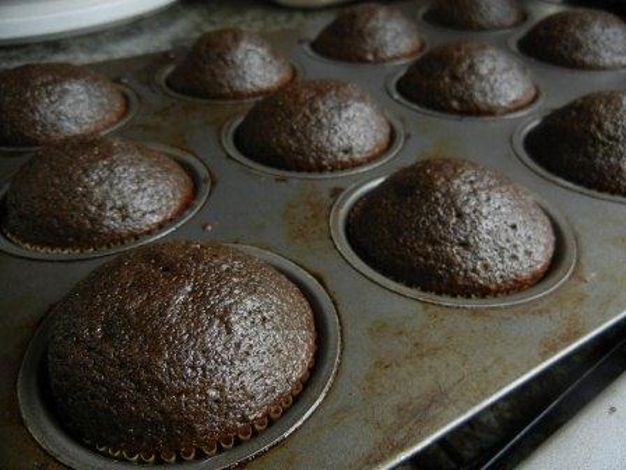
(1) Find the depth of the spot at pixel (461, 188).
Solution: 27.7 cm
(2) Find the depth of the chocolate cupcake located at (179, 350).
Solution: 22.7 cm
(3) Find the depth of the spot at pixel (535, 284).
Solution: 27.3 cm
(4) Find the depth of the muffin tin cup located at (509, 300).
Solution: 26.2 cm
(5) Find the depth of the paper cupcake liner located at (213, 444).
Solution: 22.4 cm
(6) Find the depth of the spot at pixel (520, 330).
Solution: 25.0 cm
